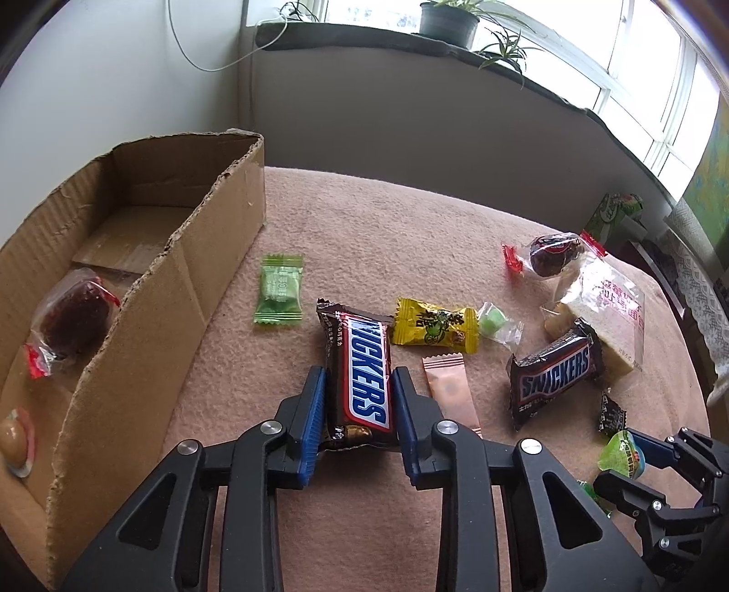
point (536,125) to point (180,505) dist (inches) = 32
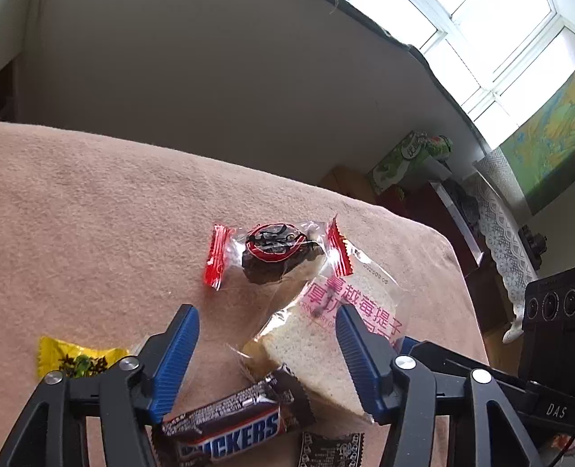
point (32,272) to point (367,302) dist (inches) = 8
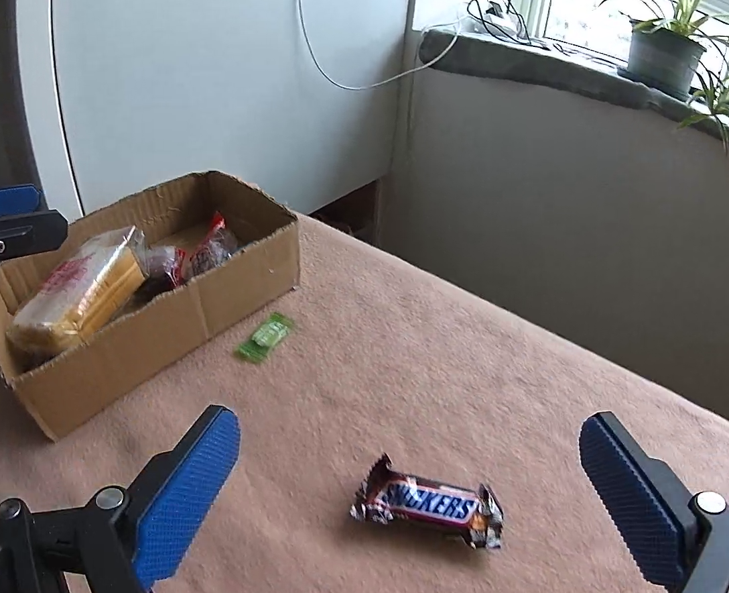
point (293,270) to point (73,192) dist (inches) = 10
